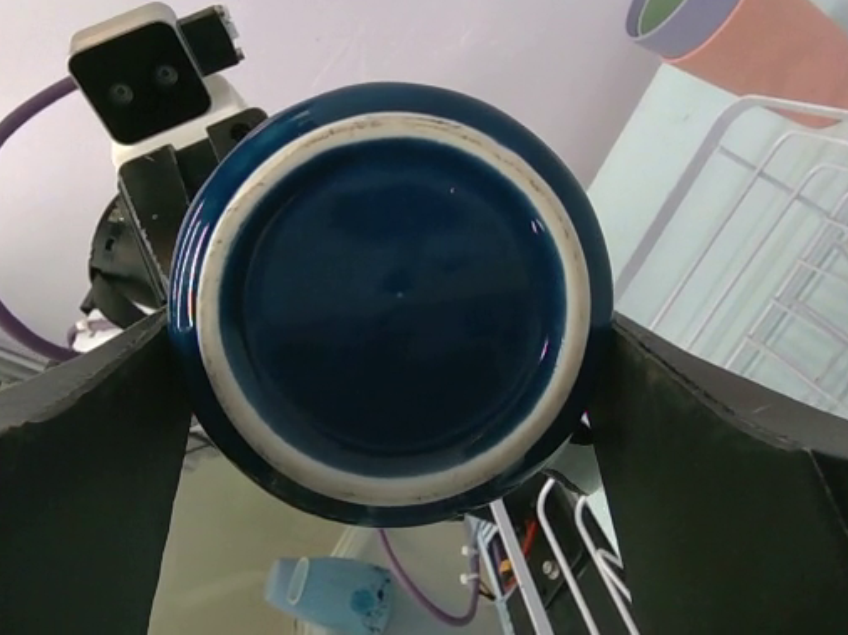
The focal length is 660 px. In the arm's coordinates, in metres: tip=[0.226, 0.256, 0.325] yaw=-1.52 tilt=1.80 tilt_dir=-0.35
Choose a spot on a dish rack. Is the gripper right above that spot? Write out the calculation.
Dish rack: pixel (780, 262)
Spot straight below the gripper: right of the image
Offset right in the image ≈ 0.022 m, ignoring height (the point only appears left of the landing spot because of the viewpoint)
Offset up in the image ≈ 0.278 m
Image right, in the arm's axes = (cos(yaw), sin(yaw)) = (cos(-1.52), sin(-1.52)) = (0.051, -0.999)
Image up, in the arm's axes = (-sin(yaw), cos(yaw)) = (0.999, 0.051)
Move = offset right × image right + offset up × image up = 0.022 × (0.051, -0.999) + 0.278 × (0.999, 0.051) = (0.279, -0.008) m
New position = tip + move = (0.226, 0.256) + (0.279, -0.008) = (0.505, 0.248) m
Distance to move = √(0.279² + (-0.008)²) = 0.279 m
Lined up (within 0.02 m)? 0.279 ≥ 0.02, so no
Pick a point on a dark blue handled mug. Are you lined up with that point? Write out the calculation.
Dark blue handled mug: pixel (392, 307)
Spot straight below the gripper: right of the image
Offset right in the image ≈ 0.015 m, ignoring height (the point only appears left of the landing spot because of the viewpoint)
Offset up in the image ≈ -0.028 m
Image right, in the arm's axes = (cos(yaw), sin(yaw)) = (cos(-1.52), sin(-1.52)) = (0.051, -0.999)
Image up, in the arm's axes = (-sin(yaw), cos(yaw)) = (0.999, 0.051)
Move = offset right × image right + offset up × image up = 0.015 × (0.051, -0.999) + (-0.028) × (0.999, 0.051) = (-0.027, -0.016) m
New position = tip + move = (0.226, 0.256) + (-0.027, -0.016) = (0.199, 0.240) m
Distance to move = √((-0.027)² + (-0.016)²) = 0.031 m
Lined up (within 0.02 m)? 0.031 ≥ 0.02, so no
